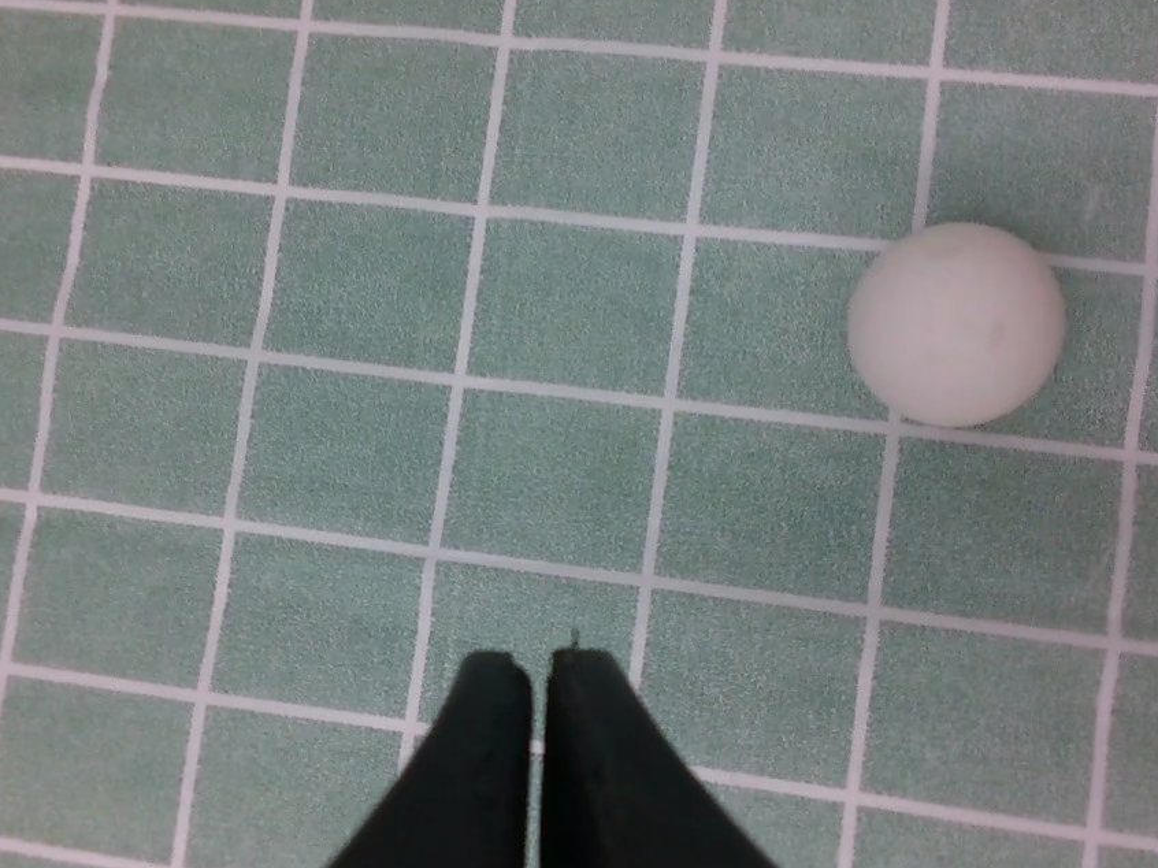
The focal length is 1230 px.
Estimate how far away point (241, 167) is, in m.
0.29
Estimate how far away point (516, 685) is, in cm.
10.6
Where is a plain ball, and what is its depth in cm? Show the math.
Location: (957, 301)
Edge pixels: (956, 223), (956, 426)
Span in pixels = 426 - 223 = 203 px
True span ≈ 3.9 cm
Distance = focal length × true span / span in pixels = 1230 × 3.9 / 203 = 23.6 cm
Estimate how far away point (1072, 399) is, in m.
0.26
